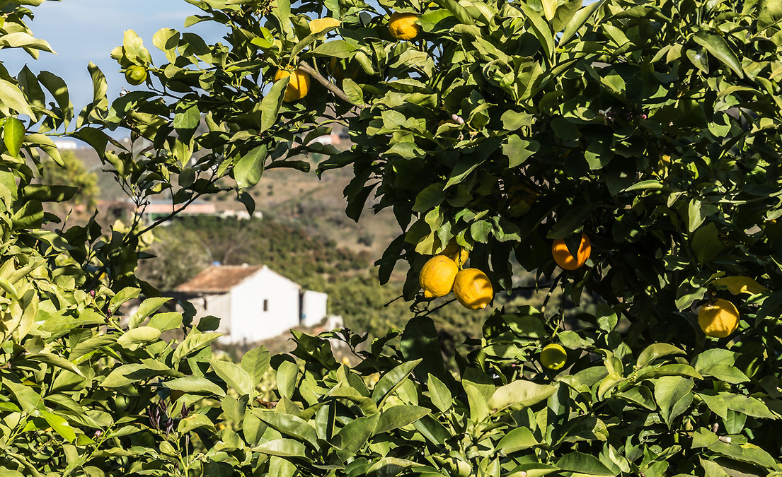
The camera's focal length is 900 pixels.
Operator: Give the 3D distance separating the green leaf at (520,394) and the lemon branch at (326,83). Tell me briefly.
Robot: About 0.62 m apart.
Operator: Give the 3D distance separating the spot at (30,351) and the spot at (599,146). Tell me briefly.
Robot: About 1.01 m apart.
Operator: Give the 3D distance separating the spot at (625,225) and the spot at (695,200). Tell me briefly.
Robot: About 0.12 m apart.
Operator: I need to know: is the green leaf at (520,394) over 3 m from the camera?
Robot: No
